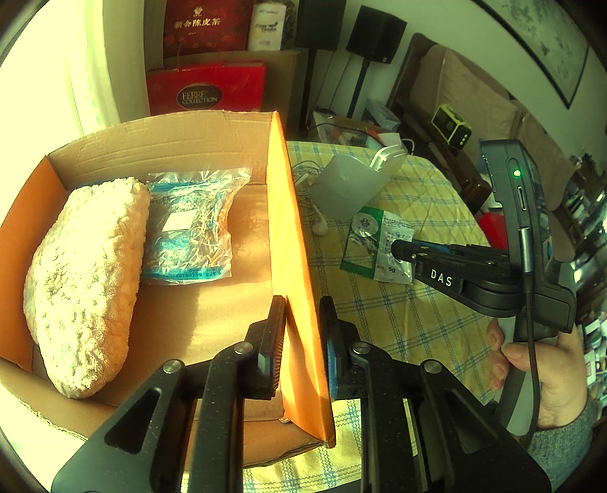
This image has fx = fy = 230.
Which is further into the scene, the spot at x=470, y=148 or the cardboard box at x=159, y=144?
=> spot at x=470, y=148
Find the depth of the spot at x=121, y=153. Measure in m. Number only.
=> 0.185
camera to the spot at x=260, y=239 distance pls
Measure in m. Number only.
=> 0.215
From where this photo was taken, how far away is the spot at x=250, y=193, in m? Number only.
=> 0.244
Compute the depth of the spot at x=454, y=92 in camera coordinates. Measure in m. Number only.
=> 0.625
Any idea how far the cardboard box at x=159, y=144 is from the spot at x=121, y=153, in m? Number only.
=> 0.051
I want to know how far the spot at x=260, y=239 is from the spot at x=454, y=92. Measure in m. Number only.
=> 0.964
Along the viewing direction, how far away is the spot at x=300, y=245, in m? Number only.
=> 0.104
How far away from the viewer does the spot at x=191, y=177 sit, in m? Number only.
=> 0.227
